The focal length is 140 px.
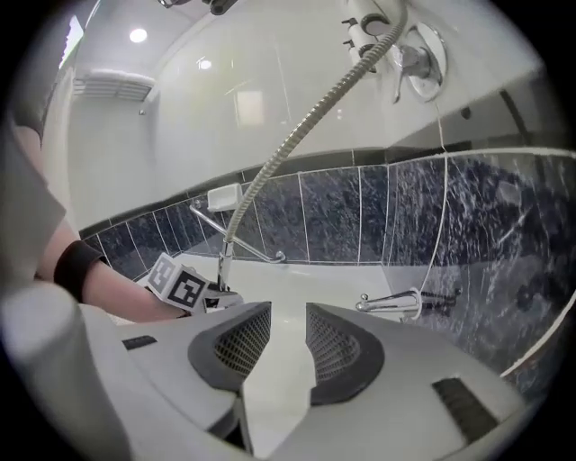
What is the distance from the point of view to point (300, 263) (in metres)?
0.669

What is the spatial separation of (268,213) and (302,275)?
326 millimetres

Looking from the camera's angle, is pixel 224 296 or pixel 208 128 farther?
pixel 208 128

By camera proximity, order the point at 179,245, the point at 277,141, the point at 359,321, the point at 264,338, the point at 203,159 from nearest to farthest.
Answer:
1. the point at 359,321
2. the point at 264,338
3. the point at 277,141
4. the point at 203,159
5. the point at 179,245

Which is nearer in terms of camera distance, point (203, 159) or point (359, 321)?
point (359, 321)

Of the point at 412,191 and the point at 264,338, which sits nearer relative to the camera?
the point at 264,338

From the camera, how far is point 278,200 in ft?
1.882

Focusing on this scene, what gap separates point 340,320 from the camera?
0.072 metres

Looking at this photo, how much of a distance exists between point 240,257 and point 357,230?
2.143 feet

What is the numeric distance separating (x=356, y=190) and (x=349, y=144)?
16.9 cm

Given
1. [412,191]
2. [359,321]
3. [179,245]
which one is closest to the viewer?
[359,321]

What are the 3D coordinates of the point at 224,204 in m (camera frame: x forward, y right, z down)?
(0.622, -0.324, -0.145)

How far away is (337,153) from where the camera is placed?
1.408 ft

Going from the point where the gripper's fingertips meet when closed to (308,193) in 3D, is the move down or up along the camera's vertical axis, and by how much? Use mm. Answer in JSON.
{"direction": "up", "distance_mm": 217}

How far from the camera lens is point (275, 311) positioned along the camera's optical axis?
1.664 ft

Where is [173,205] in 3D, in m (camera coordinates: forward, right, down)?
(0.834, -0.891, -0.218)

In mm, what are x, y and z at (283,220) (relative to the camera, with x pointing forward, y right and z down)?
(605, -33, -64)

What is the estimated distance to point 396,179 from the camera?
13.58 inches

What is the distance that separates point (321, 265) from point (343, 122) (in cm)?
59.8

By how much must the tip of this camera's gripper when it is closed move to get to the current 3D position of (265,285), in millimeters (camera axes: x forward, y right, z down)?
(512, -109, 192)

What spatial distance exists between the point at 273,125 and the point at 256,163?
169 mm

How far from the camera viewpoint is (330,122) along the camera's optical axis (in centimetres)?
39.3

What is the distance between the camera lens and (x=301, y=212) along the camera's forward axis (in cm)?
56.5

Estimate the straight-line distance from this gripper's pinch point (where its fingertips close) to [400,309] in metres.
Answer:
0.318

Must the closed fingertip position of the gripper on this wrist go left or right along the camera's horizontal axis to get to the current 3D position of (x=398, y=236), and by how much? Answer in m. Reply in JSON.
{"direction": "right", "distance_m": 0.349}

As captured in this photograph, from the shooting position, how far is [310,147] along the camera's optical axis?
17.80 inches

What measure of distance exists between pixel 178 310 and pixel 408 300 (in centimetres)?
46.2
